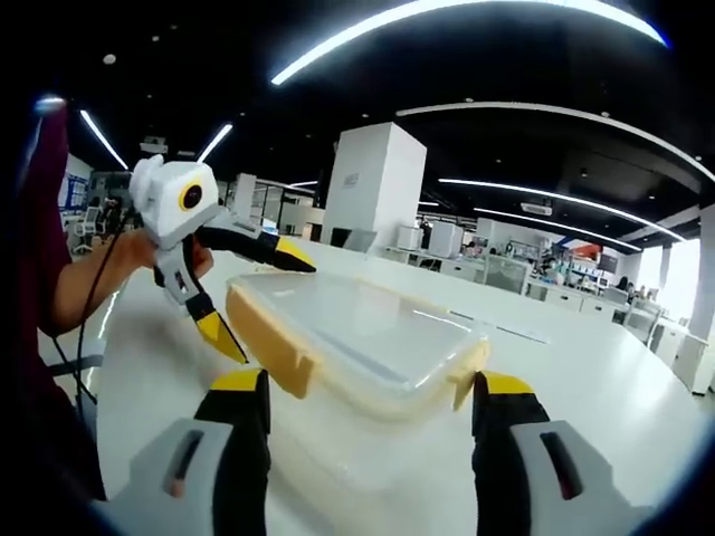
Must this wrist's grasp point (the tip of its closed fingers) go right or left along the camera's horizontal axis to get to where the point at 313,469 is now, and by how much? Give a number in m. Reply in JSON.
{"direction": "left", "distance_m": 0.047}

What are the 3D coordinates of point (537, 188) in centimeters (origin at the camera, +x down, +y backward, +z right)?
(-181.5, -395.8, 360.2)

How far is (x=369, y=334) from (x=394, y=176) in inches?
138.48

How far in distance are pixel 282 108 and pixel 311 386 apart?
4.24 m

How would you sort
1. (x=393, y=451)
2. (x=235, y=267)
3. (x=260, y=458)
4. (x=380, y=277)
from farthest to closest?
1. (x=380, y=277)
2. (x=235, y=267)
3. (x=393, y=451)
4. (x=260, y=458)

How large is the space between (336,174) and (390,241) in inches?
58.49

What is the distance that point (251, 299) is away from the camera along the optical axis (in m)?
0.14

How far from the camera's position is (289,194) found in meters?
5.56

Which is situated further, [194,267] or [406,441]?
[194,267]

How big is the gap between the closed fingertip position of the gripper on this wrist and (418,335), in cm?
2.8

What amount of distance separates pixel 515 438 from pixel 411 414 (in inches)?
1.71

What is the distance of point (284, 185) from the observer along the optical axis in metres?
5.65

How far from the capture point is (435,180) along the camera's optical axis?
508.8cm

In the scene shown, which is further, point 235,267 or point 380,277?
point 380,277

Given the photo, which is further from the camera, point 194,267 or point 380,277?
point 380,277

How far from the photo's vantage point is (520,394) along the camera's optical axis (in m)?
0.07

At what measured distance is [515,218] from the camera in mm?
5699

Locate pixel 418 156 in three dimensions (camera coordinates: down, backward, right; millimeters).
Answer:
(-1948, -3620, 796)

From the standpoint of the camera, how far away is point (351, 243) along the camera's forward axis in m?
2.14

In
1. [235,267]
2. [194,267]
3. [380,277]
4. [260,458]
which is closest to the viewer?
[260,458]

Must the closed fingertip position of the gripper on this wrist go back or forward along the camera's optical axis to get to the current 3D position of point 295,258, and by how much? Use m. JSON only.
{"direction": "forward", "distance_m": 0.112}

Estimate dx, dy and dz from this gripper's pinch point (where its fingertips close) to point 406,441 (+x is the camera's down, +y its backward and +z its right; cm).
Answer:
(7.1, -1.4, 1.4)

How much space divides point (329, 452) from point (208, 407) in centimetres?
9.5

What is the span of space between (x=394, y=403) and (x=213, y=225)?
237 millimetres

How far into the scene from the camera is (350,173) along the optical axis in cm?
353.7

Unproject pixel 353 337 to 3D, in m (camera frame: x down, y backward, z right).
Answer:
(0.036, -0.124, -0.010)

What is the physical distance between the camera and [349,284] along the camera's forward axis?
0.24 m
